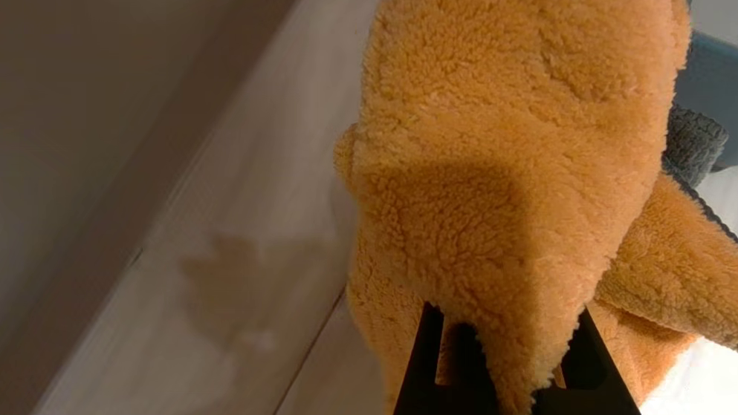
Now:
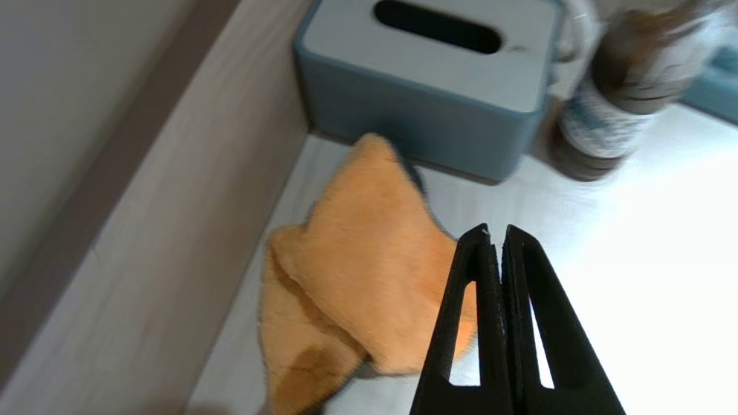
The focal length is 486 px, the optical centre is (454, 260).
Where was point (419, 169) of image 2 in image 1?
hidden
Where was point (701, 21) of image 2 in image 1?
out of view
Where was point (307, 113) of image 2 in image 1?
hidden
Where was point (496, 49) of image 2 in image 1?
out of view
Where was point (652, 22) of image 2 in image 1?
out of view
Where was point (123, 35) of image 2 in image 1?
out of view
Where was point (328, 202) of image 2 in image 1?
hidden
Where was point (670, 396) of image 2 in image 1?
out of view
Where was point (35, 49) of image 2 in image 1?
out of view
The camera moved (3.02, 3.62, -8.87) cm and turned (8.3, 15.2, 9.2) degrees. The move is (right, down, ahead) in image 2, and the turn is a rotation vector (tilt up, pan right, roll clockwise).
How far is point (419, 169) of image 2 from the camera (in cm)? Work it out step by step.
In image 1: hidden, so can't triangulate
Estimated depth ~ 38.3 cm
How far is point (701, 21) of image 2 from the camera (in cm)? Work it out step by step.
In image 1: out of view, so can't triangulate
Estimated depth ~ 25.8 cm
